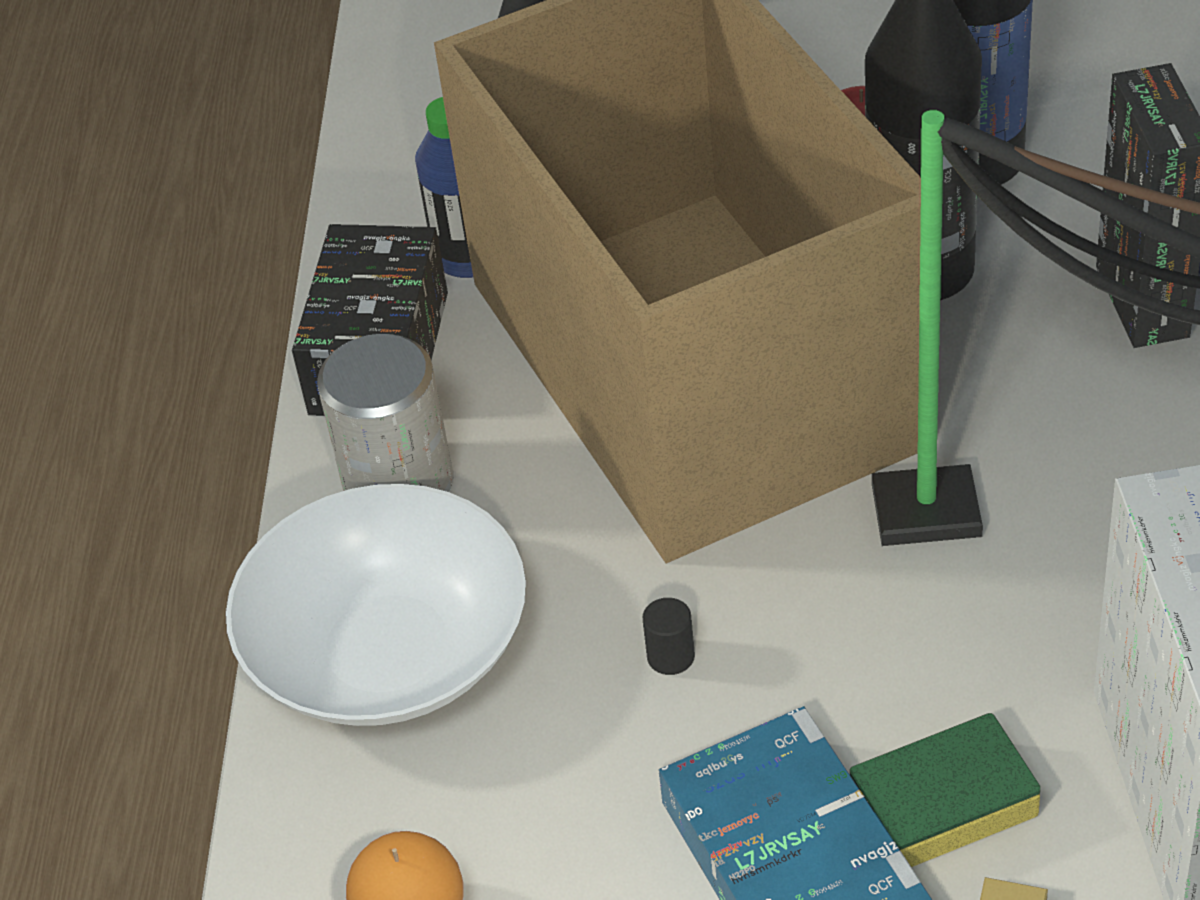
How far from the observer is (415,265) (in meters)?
1.721

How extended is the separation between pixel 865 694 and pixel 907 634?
2.09 inches

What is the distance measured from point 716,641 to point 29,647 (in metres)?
1.160

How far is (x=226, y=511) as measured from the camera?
2624 millimetres

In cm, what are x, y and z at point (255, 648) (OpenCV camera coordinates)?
(-21.3, 12.3, 155.3)

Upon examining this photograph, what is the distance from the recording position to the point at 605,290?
1490mm

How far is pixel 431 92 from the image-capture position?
1.948 metres

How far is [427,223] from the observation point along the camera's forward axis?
1787mm

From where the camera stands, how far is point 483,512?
158.4 cm

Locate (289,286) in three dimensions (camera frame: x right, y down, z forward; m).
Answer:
(-0.353, -0.186, 2.847)

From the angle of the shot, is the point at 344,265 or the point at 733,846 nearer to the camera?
the point at 733,846

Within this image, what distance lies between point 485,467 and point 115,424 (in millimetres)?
1138

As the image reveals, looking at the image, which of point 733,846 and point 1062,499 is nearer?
point 733,846

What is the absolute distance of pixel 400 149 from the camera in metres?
1.905

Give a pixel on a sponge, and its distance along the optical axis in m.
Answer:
(949,789), 1.439 m

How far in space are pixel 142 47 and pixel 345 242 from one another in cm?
152.3

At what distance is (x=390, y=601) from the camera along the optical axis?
1602 mm

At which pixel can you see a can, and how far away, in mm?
(385, 414), 1571 mm

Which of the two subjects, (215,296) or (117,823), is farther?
(215,296)
